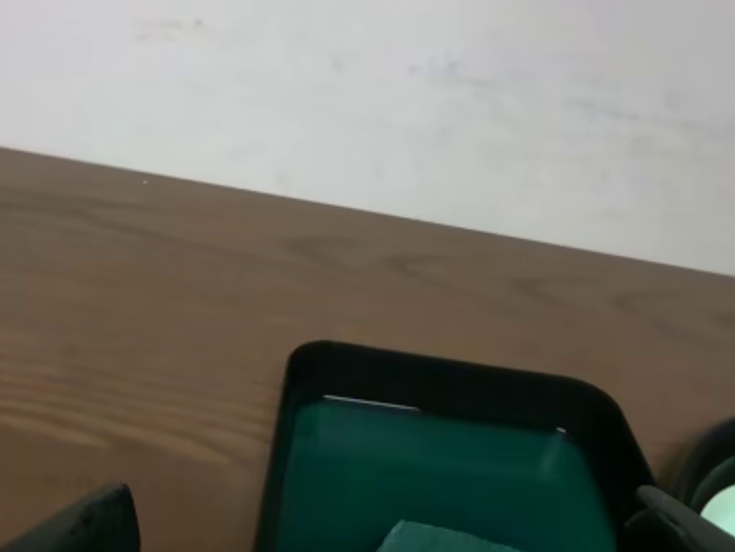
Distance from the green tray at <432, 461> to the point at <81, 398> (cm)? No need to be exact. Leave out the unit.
19
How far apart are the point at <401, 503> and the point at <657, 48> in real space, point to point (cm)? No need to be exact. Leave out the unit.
46
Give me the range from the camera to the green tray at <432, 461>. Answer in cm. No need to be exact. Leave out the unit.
33
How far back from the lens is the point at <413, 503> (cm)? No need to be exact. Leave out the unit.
30
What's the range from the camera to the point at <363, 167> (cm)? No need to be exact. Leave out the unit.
59
